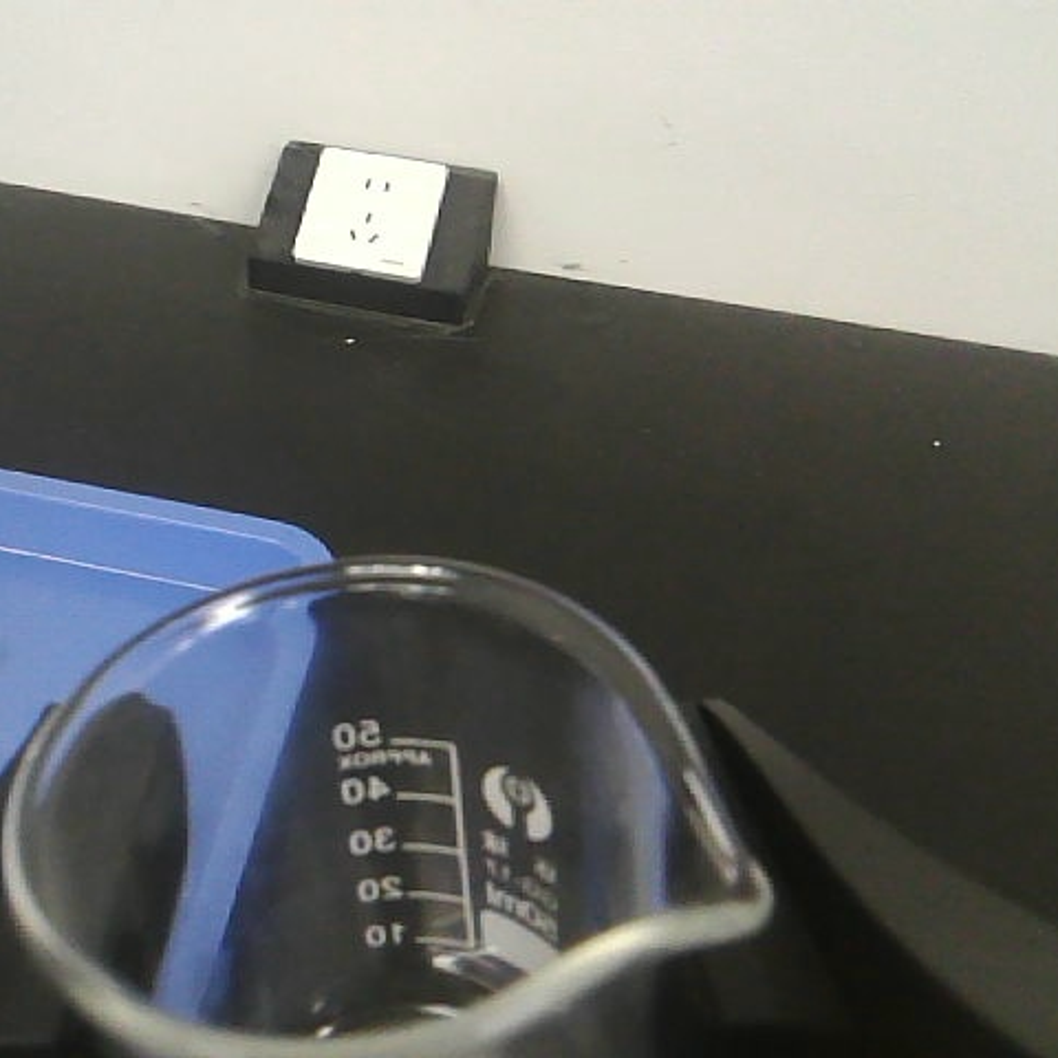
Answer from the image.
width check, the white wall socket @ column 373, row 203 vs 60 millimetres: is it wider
Yes
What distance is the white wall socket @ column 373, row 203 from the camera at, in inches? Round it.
About 28 inches
